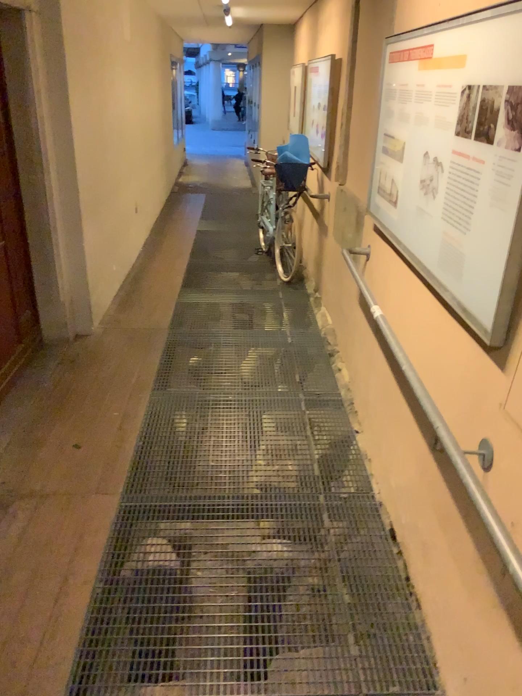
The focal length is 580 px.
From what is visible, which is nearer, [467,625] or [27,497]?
[467,625]

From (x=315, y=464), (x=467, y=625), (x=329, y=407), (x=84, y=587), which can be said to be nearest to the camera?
(x=467, y=625)

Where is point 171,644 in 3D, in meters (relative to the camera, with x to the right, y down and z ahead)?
(-0.31, 1.05, 1.98)

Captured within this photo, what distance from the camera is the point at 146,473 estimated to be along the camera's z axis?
2.83 m

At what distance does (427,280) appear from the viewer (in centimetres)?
222

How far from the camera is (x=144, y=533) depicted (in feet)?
8.11

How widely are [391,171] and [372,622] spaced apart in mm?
2000

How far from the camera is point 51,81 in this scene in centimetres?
357

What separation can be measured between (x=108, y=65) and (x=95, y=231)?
1345mm

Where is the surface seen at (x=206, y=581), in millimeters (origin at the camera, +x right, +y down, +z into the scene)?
(-206, 936, 2229)

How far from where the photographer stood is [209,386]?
3.66 metres

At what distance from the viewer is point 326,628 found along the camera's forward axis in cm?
208

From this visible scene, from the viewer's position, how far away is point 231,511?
2.62 meters

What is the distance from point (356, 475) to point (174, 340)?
1.93m

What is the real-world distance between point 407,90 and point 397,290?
889 millimetres

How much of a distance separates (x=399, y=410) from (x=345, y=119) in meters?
2.95

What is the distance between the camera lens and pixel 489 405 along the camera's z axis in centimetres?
171

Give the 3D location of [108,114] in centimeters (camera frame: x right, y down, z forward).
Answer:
(-121, -181, 459)

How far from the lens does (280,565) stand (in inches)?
92.5

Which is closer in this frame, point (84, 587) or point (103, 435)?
point (84, 587)

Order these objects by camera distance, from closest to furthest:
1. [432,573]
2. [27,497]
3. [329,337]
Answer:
1. [432,573]
2. [27,497]
3. [329,337]

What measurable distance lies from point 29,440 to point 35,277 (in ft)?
4.34
